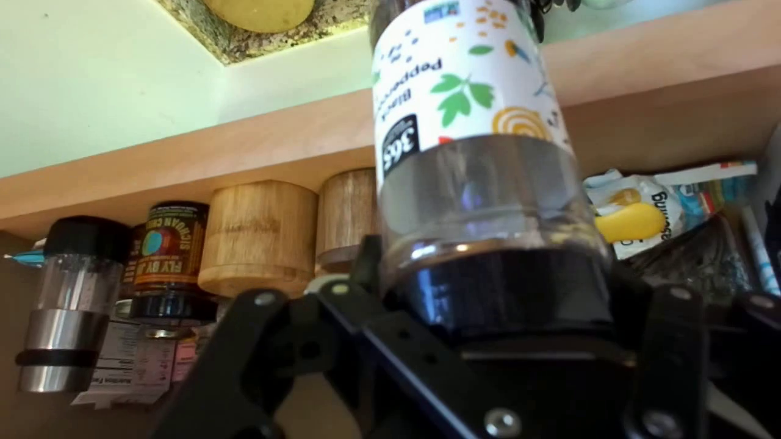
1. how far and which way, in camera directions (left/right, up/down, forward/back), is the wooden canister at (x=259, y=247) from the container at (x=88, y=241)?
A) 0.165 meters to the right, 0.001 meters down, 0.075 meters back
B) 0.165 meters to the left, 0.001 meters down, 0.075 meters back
A
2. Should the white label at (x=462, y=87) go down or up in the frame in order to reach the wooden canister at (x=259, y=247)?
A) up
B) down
B
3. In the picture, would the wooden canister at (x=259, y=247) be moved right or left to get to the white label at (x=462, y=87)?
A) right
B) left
A
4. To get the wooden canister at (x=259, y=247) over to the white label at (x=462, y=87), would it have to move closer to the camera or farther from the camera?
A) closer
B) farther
A
